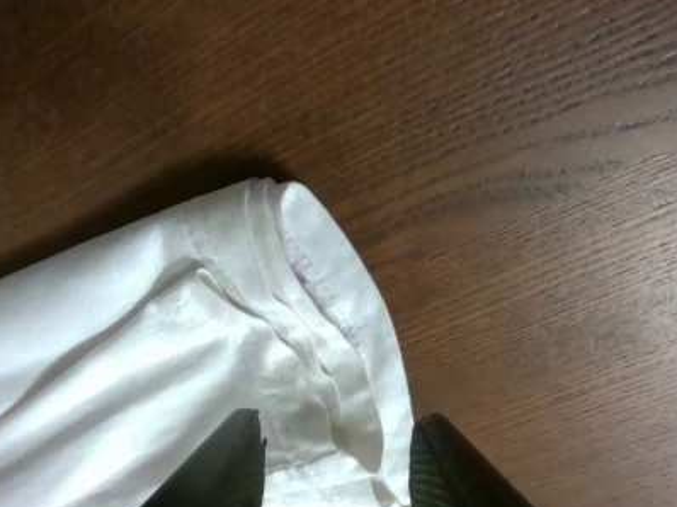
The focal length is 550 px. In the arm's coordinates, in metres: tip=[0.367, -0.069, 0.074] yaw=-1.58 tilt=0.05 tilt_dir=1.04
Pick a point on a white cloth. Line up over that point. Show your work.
White cloth: at (2, 422)
Spot straight below the gripper: (347, 259)
Gap right in the image ~ -0.120 m
Gap up in the image ~ -0.066 m
Image right, in the arm's axes = (cos(yaw), sin(yaw)) = (cos(-1.58), sin(-1.58)) = (-0.009, -1.000)
Image up, in the arm's axes = (-sin(yaw), cos(yaw)) = (1.000, -0.009)
Move = gap right * image right + gap up * image up = -0.120 * (-0.009, -1.000) + (-0.066) * (1.000, -0.009) = (-0.065, 0.121) m
New position = tip + move = (0.367, -0.069) + (-0.065, 0.121) = (0.302, 0.052) m
Distance to move = sqrt((-0.065)**2 + 0.121**2) = 0.137 m
Lined up already (within 0.02 m)? 0.137 >= 0.02, so no
